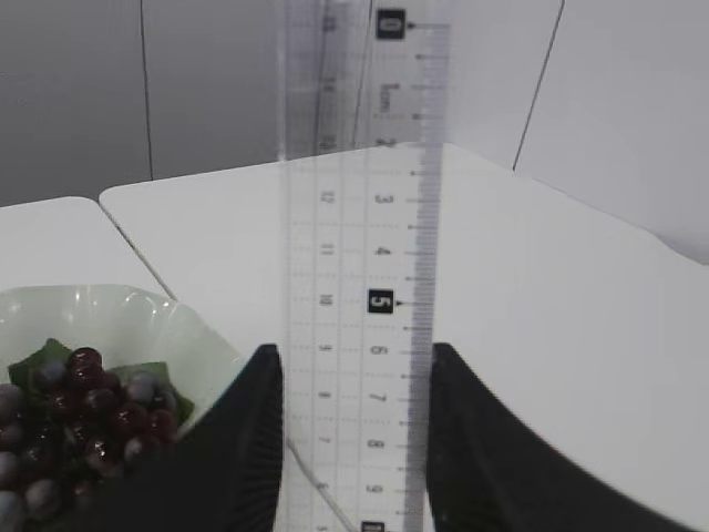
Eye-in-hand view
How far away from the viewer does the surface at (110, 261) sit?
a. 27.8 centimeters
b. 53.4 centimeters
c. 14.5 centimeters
b
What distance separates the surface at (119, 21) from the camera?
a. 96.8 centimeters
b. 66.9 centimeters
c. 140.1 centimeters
a
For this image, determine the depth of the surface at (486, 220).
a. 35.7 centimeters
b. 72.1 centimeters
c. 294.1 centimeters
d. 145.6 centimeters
b
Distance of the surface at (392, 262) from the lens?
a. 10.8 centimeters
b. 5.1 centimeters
a
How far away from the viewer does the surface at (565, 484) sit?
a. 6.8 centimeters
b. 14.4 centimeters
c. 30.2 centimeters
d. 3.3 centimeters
a
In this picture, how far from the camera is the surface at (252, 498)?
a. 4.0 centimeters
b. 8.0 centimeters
b
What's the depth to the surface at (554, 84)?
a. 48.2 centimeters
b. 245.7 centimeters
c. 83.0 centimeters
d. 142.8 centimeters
c
